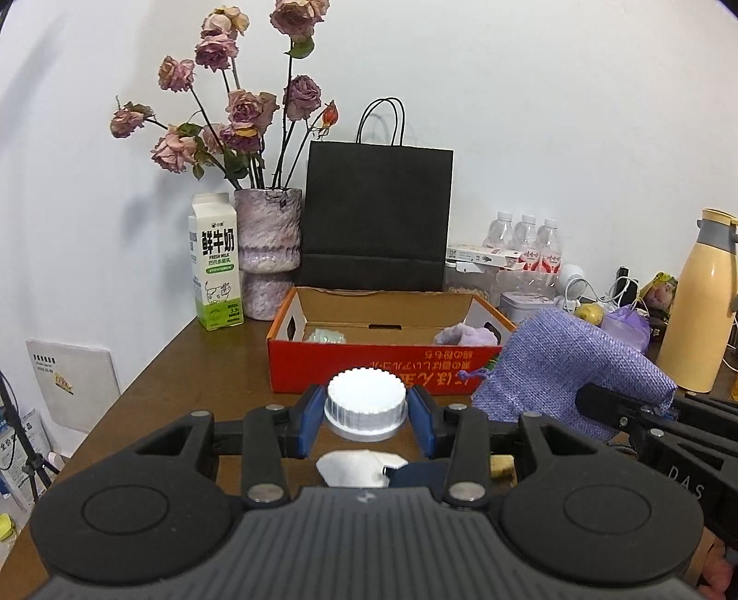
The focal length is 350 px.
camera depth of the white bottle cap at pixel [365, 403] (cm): 14.6
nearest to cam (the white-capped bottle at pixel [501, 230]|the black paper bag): black paper bag
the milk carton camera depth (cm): 51.9
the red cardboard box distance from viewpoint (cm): 60.8
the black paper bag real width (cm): 24.9
